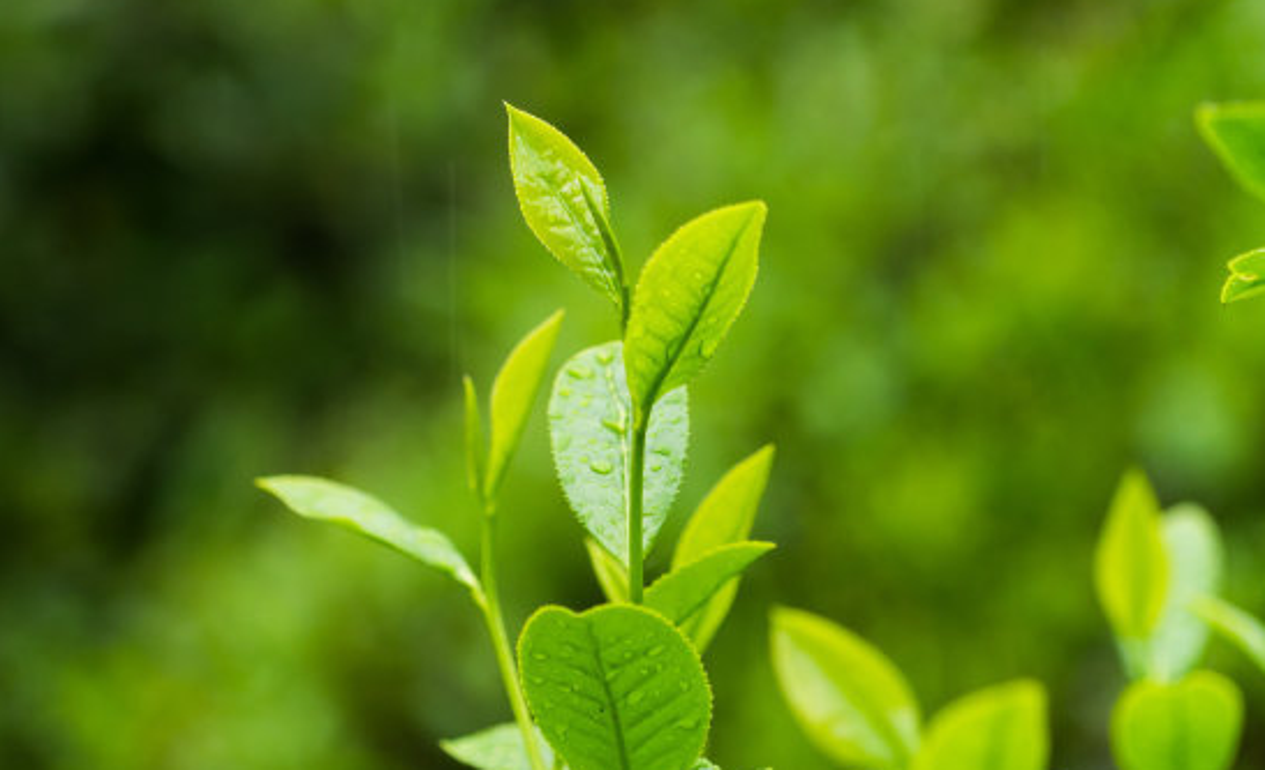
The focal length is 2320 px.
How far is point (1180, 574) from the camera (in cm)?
48.4
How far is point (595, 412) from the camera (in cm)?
38.9
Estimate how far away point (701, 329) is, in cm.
34.5
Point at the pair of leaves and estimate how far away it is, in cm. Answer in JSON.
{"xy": [1157, 579], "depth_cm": 45.8}
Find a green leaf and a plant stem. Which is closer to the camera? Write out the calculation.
Green leaf: at (368, 521), depth ~ 38.8 cm
Plant stem: at (637, 505), depth ~ 35.2 cm
Comparison: 35.2 < 38.8
Answer: plant stem
